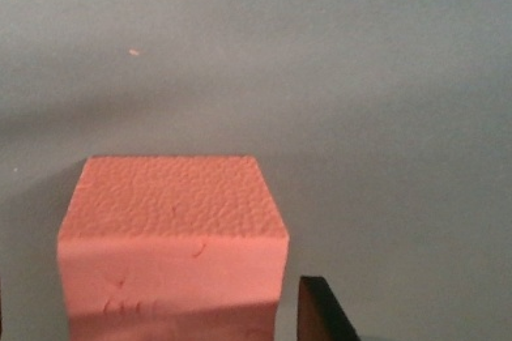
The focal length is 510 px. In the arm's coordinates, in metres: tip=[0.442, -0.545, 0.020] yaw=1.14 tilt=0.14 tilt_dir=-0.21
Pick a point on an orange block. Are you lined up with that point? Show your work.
Orange block: pixel (174, 284)
Where the gripper would land: (149, 304)
Offset right in the image ≈ 0.008 m
Offset up in the image ≈ 0.026 m
Image right, in the arm's axes = (cos(yaw), sin(yaw)) = (cos(1.14), sin(1.14)) = (0.418, 0.909)
Image up, in the arm's axes = (-sin(yaw), cos(yaw)) = (-0.909, 0.418)
Move = offset right * image right + offset up * image up = 0.008 * (0.418, 0.909) + 0.026 * (-0.909, 0.418) = (-0.020, 0.018) m
New position = tip + move = (0.442, -0.545) + (-0.020, 0.018) = (0.422, -0.527) m
Length of the move = sqrt((-0.020)^2 + 0.018^2) = 0.027 m
Lined up (within 0.02 m)? 0.027 >= 0.02, so no
